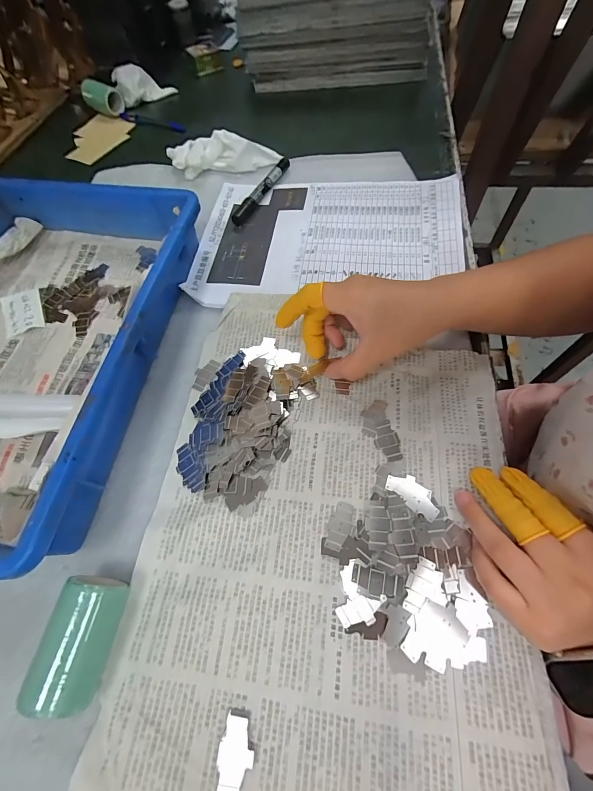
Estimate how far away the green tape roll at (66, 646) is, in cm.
20.7
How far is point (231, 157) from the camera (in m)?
0.449
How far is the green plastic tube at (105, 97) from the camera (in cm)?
56.7
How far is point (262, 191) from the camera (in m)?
0.422
